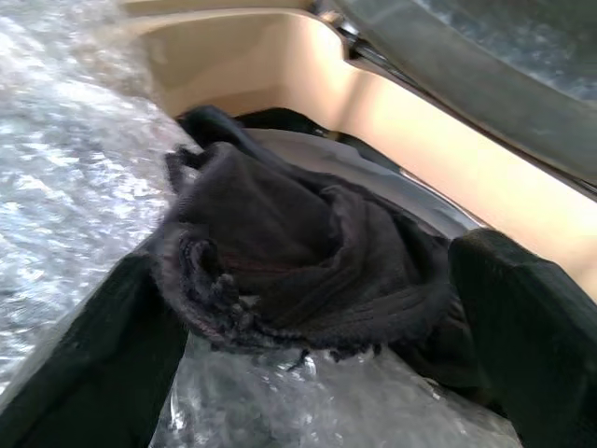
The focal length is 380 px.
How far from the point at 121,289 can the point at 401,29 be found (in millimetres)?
349

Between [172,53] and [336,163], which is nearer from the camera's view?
[172,53]

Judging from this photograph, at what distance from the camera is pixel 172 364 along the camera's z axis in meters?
0.074

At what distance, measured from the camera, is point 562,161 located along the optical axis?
0.314 m

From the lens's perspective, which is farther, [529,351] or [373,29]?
[373,29]

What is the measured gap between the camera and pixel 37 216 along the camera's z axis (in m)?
0.094

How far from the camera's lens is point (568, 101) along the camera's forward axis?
30.0cm

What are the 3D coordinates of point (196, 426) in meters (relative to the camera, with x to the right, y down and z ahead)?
(-0.024, 0.048, 0.088)

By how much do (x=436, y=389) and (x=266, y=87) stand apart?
341mm

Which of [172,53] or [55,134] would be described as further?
[172,53]

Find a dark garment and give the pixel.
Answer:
(298, 262)

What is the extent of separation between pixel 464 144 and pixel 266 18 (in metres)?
0.216

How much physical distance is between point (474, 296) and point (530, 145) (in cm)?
29.4

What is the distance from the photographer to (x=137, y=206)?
0.105 metres

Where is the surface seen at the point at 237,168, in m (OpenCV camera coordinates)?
(-0.018, -0.015, 0.114)

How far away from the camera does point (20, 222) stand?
0.092 meters

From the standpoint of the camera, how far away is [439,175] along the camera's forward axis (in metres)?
0.385

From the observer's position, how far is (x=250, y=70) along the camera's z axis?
355mm
